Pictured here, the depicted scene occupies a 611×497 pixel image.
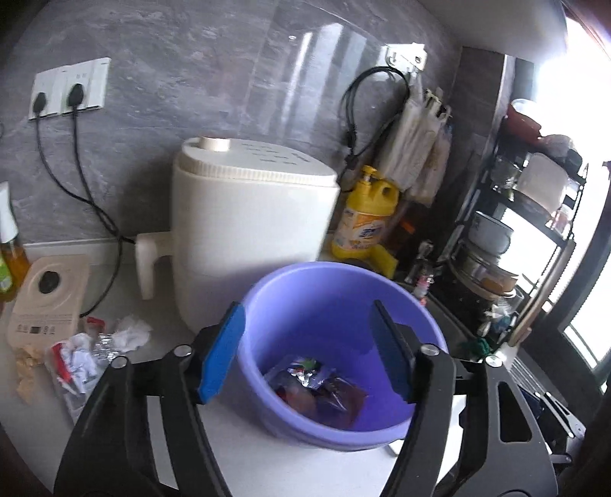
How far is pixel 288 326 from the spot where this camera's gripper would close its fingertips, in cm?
15.8

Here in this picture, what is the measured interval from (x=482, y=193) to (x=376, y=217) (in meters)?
0.386

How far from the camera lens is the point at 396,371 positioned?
0.076 metres

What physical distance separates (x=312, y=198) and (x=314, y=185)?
15 millimetres

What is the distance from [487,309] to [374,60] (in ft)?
2.270

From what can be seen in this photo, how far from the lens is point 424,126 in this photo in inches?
18.13

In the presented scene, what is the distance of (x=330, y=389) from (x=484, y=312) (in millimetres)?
523

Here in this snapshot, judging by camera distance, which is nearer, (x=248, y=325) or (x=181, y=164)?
(x=248, y=325)

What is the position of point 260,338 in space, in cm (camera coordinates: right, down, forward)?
(-4.5, 9.4, 22.4)

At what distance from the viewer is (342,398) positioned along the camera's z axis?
0.224m

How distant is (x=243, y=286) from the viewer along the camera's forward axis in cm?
26.1

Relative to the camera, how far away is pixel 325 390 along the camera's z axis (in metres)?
0.228

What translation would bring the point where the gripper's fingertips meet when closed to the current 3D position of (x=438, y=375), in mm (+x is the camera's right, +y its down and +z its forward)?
(42, 6, -74)

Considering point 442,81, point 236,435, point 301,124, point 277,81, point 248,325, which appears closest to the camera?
point 248,325

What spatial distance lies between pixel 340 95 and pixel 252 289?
42.6cm

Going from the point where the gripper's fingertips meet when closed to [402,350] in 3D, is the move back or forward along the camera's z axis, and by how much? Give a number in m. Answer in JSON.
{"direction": "back", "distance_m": 0.054}

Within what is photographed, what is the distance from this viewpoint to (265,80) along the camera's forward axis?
338 millimetres

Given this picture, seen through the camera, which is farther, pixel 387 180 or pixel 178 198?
pixel 387 180

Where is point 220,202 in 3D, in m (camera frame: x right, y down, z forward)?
(-0.077, -0.040, 0.201)

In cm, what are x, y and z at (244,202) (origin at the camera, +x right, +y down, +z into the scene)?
(-5.6, -4.0, 20.9)

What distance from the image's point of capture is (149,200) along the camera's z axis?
35.7cm

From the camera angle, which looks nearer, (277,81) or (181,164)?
(181,164)

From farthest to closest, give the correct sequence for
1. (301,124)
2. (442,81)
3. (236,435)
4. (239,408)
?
(442,81) → (301,124) → (239,408) → (236,435)

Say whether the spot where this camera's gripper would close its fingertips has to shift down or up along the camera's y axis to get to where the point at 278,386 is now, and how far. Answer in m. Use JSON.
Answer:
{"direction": "down", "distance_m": 0.115}

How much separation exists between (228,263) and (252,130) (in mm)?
272

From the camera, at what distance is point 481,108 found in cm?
46.0

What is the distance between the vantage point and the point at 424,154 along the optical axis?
1.616ft
